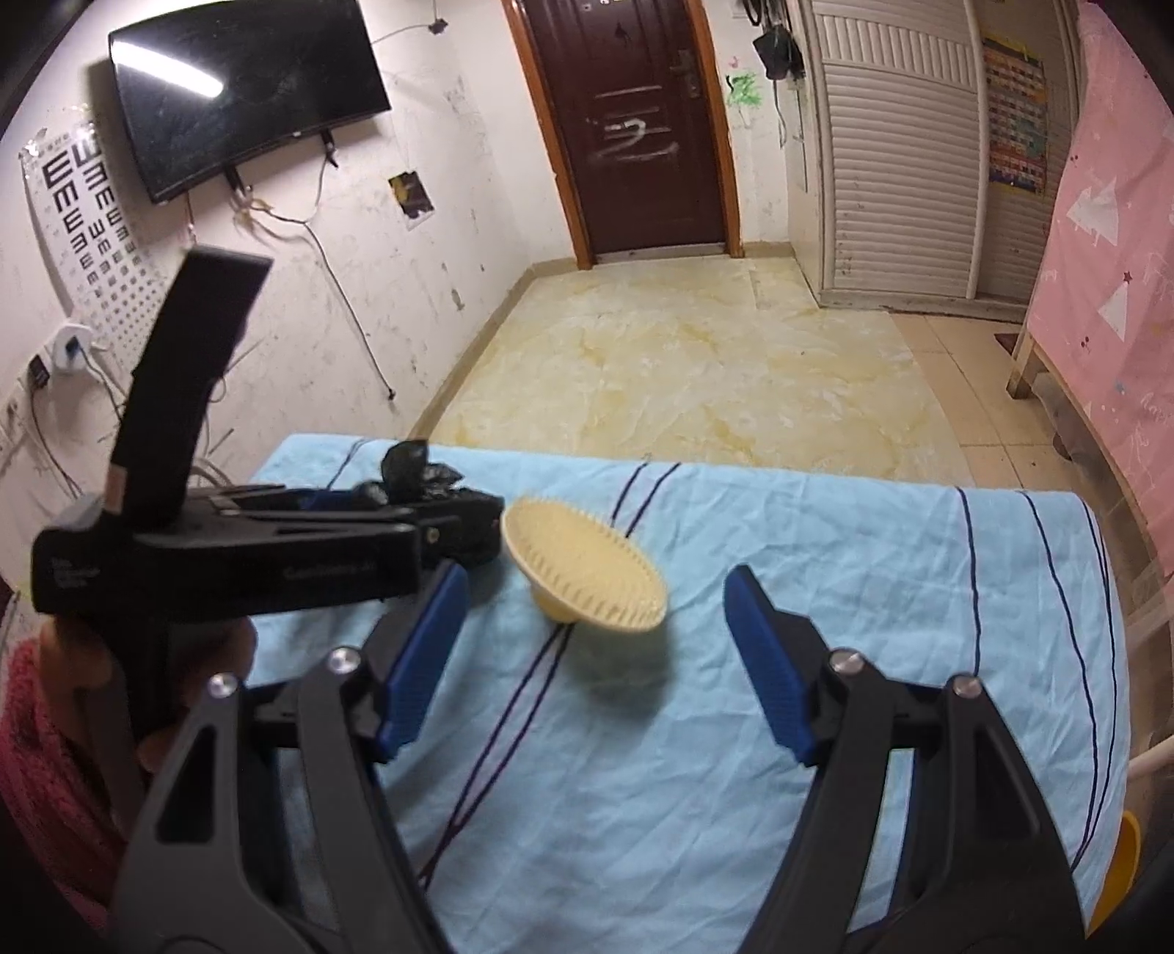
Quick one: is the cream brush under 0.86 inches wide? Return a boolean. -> False
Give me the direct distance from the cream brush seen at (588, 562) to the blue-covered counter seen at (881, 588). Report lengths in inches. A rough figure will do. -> 5
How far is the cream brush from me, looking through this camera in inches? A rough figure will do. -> 6
